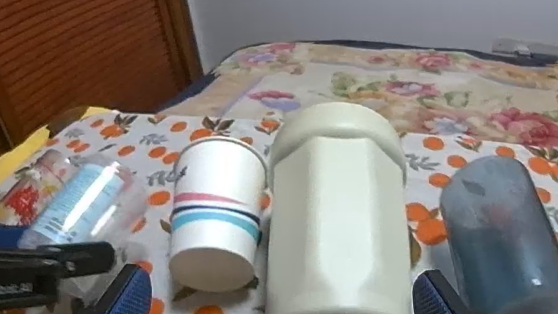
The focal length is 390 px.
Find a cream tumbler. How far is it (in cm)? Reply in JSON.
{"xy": [339, 246], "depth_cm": 16.4}
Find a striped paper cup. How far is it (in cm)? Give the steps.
Position in the image: (221, 173)
Opposite edges: (211, 291), (222, 137)
Size in the image = √((222 - 211)² + (291 - 137)²) = 154 px
Actual size ≈ 10.2 cm
Distance = focal length × actual size / size in the image = 390 × 10.2 / 154 = 25.8 cm
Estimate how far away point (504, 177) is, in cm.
19.7
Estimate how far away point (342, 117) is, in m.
0.222
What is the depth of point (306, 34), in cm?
214.0
